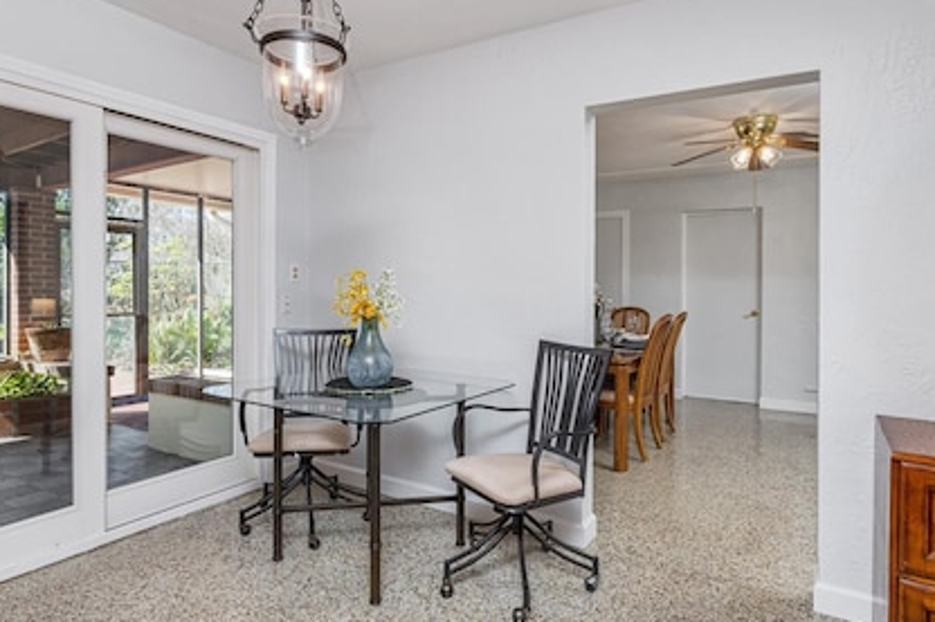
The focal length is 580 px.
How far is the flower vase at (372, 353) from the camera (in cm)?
261.3
